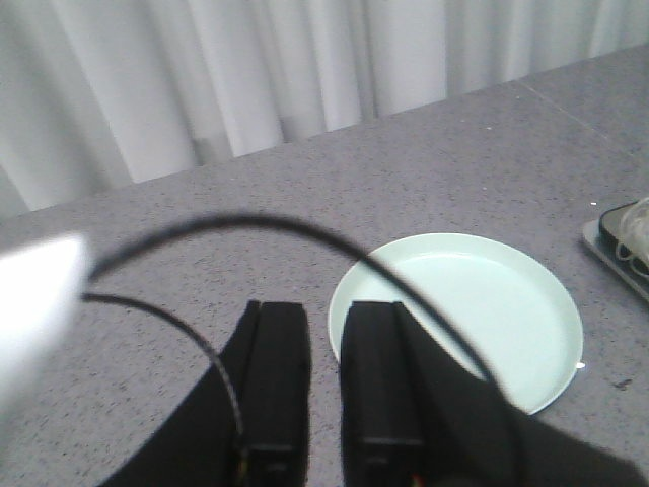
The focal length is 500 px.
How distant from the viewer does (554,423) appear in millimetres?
326

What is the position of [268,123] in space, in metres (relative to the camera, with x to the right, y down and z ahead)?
(-0.075, -0.129, 0.655)

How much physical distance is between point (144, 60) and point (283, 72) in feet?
0.560

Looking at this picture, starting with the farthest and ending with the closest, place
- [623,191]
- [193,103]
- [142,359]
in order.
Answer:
[193,103] → [623,191] → [142,359]

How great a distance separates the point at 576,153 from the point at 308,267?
1.065ft

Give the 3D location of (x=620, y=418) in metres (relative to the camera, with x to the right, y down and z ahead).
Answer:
(0.189, 0.127, 0.321)

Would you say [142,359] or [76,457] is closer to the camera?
[76,457]

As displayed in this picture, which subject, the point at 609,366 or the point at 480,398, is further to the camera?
the point at 609,366

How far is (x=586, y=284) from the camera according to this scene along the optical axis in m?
0.408

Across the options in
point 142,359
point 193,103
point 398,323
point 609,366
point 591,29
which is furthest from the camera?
point 591,29

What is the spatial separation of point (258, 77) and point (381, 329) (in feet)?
1.830

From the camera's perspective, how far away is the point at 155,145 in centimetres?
62.6

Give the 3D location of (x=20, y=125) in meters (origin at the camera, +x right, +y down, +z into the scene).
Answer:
(-0.354, -0.111, 0.584)

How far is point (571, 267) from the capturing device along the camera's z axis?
42.5 cm

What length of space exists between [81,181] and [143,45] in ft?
0.687

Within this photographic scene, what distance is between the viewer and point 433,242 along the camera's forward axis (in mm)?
451

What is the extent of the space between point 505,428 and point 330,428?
302 mm

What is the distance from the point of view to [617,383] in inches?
13.39

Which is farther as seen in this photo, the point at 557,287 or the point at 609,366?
the point at 557,287

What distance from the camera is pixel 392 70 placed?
0.663 metres

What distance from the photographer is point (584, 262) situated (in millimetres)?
427

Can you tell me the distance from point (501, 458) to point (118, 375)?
1.343 feet

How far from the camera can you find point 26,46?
56.7cm
